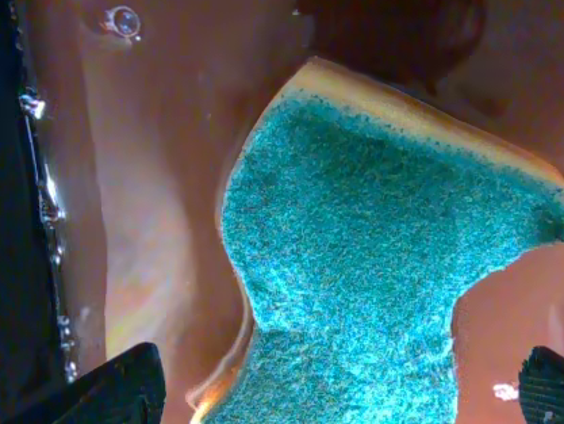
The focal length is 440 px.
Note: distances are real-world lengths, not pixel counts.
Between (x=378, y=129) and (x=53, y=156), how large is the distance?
0.082 meters

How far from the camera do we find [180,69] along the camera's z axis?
0.106 m

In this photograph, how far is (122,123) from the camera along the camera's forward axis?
0.113 metres

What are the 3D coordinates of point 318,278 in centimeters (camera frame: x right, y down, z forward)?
(0.9, 1.5, 10.0)

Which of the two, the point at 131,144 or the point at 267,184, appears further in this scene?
the point at 131,144

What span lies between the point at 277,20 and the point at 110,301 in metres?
0.095

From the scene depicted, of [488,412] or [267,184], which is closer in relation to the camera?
[267,184]

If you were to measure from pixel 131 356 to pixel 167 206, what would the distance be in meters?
0.045

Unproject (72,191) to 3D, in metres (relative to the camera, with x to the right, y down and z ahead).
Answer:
(-0.054, -0.005, 0.123)

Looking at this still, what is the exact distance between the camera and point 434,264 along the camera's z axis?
0.096 metres

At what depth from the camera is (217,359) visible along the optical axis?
14.6 centimetres

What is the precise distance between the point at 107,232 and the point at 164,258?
0.054 ft

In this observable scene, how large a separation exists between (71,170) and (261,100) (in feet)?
0.175

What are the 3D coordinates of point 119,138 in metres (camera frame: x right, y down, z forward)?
(-0.040, -0.018, 0.115)

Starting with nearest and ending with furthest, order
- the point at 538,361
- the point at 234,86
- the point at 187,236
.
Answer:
the point at 538,361
the point at 234,86
the point at 187,236

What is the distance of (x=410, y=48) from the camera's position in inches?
3.69

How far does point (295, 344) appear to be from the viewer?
10.8 centimetres

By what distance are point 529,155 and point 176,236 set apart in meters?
0.094

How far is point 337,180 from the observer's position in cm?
9.0

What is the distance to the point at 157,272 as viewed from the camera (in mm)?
133

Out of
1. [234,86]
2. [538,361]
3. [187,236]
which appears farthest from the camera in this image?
[187,236]

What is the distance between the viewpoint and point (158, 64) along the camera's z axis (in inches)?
4.17

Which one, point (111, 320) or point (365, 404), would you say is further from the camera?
point (111, 320)
